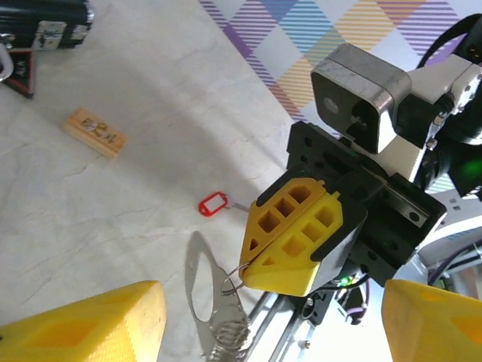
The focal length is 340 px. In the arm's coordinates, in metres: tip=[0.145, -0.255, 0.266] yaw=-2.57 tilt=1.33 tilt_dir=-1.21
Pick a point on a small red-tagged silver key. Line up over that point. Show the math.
Small red-tagged silver key: at (212, 204)
Spot straight below the gripper: below the image
Error right in the image ≈ 0.103 m
Error up in the image ≈ 0.239 m
Image right, in the arm's axes = (cos(yaw), sin(yaw)) = (cos(-2.57), sin(-2.57)) = (-0.841, -0.541)
Image up, in the arm's axes = (-sin(yaw), cos(yaw)) = (0.541, -0.841)
Move = error right × image right + error up × image up = 0.103 × (-0.841, -0.541) + 0.239 × (0.541, -0.841) = (0.043, -0.257) m
New position = tip + move = (0.145, -0.255) + (0.043, -0.257) = (0.188, -0.512) m
Length of the move = √(0.043² + (-0.257)²) = 0.261 m
Lined up before the move (within 0.02 m)? 0.261 ≥ 0.02, so no
